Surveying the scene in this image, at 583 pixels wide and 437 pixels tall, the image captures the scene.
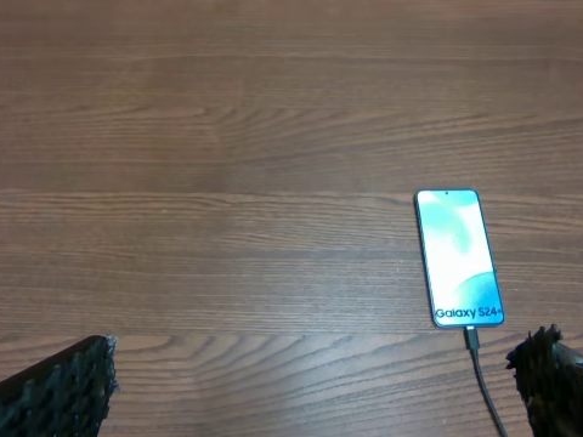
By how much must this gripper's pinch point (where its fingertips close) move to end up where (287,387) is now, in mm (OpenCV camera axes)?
(-6, 134, 294)

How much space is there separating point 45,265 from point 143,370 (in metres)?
0.16

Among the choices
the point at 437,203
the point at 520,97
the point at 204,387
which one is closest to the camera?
the point at 204,387

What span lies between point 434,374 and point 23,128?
56.5 centimetres

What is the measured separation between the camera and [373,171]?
482mm

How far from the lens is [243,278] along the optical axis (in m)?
0.43

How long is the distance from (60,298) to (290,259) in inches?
9.75

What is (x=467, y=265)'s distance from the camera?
16.91 inches

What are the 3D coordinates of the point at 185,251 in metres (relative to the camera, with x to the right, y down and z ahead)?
(-0.117, 0.037, 0.442)

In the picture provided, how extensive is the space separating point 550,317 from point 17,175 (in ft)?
2.08

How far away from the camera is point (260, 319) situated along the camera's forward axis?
1.357ft

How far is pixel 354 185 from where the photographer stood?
47.5cm

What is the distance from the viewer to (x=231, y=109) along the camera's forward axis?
0.52 metres

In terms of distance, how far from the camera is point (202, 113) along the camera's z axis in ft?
1.69

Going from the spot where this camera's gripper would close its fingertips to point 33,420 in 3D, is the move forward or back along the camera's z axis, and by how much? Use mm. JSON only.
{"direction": "back", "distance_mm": 30}

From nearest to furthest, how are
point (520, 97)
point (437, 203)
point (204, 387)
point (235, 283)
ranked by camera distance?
1. point (204, 387)
2. point (235, 283)
3. point (437, 203)
4. point (520, 97)

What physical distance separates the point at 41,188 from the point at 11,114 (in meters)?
0.12

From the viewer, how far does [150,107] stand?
516mm

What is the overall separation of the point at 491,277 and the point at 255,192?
282mm

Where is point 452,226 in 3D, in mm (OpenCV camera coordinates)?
(185, 9, 447)

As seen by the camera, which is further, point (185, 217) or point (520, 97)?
point (520, 97)

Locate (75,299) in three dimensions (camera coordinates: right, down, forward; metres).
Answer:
(-0.227, 0.085, 0.421)

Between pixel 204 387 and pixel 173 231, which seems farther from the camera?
pixel 173 231

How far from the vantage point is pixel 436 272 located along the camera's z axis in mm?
428

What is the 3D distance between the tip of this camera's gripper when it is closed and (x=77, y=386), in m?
0.05

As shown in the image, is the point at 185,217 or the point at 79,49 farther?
the point at 79,49

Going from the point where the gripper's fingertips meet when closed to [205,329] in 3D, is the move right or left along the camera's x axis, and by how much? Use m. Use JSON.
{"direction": "left", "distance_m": 0.090}
